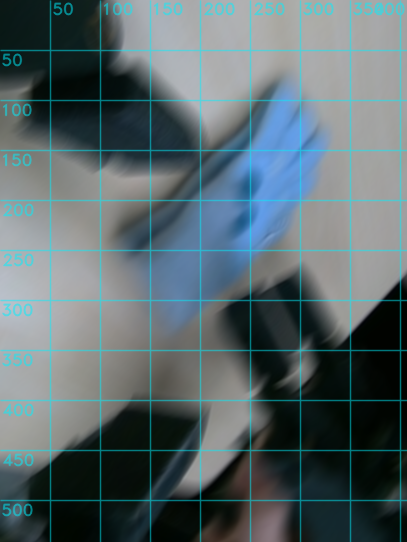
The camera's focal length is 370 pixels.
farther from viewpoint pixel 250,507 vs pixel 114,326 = pixel 114,326
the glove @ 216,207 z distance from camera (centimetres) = 18
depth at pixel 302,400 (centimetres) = 16
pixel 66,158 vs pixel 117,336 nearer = pixel 66,158
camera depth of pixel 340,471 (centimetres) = 15
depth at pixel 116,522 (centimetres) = 7
